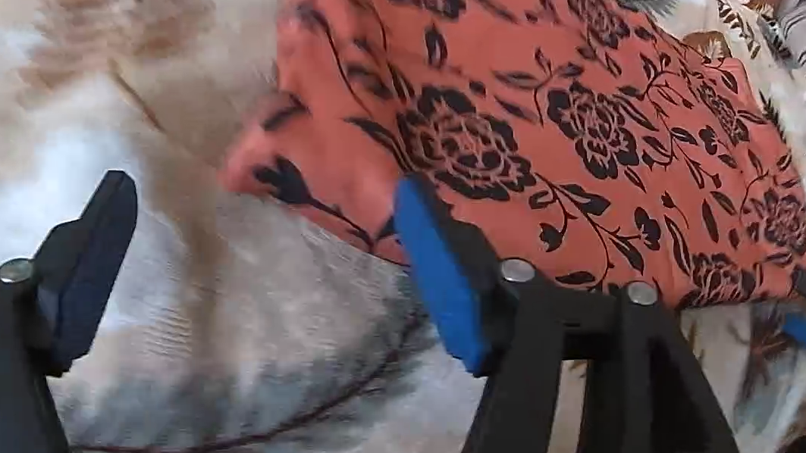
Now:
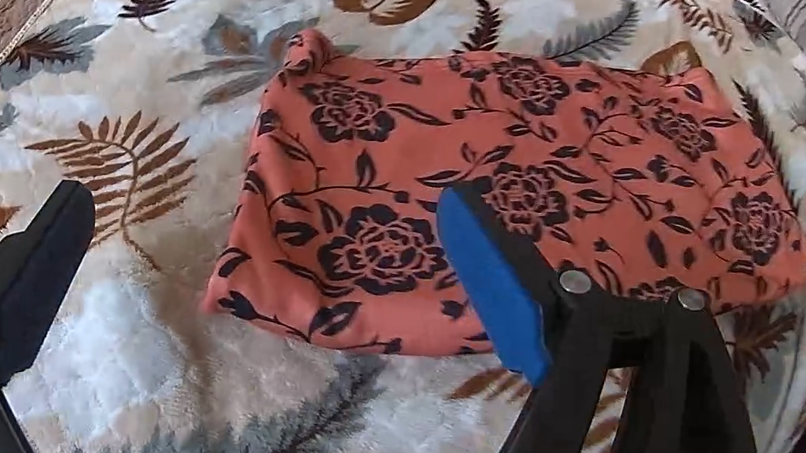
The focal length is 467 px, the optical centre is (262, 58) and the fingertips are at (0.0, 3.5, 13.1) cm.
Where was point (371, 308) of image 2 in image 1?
[462, 213]
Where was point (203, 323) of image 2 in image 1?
[211, 217]
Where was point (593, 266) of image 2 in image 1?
[662, 221]
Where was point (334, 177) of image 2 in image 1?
[401, 43]
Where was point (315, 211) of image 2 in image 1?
[386, 72]
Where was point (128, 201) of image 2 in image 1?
[125, 40]
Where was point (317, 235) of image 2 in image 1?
[393, 99]
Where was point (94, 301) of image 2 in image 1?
[57, 161]
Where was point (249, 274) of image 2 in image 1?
[306, 134]
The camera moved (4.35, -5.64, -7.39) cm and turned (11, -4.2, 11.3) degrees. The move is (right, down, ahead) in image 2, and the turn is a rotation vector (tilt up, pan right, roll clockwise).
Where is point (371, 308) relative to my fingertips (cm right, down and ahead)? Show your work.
Match in image 1: (462, 213)
Lens distortion: large, but it mostly cancels out here
With the camera's turn undone = (462, 213) rotated by (-11, 4.2, -11.3) degrees = (562, 276)
Shift in x = 562 - 371 = 191 px
Pixels from centre = 562 - 262 = 300 px
Depth = (focal length * move right - pixels from centre * move ahead) / shift = (467 * 4.35 - 300 * (-7.39)) / 191 = (2031.45 - (-2217)) / 191 = 4248.45 / 191 = 22.2 cm
Right of the camera ≈ 5.9 cm
Down from the camera ≈ 13.6 cm
Offset = (right, down, depth) - fingertips = (5.9, 13.6, 22.2) - (0.0, 3.5, 13.1) = (5.9, 10.1, 9.1) cm
Is that point where the fingertips would close? no
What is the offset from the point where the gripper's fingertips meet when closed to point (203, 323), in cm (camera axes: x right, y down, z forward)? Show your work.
Match in image 1: (211, 217)
Lens distortion: too large to triangulate
Depth by eye ≈ 24.2 cm
Right of the camera ≈ -3.5 cm
Down from the camera ≈ 15.7 cm
Offset = (right, down, depth) - fingertips = (-3.5, 15.7, 24.2) - (0.0, 3.5, 13.1) = (-3.5, 12.2, 11.1) cm
Is that point where the fingertips would close? no
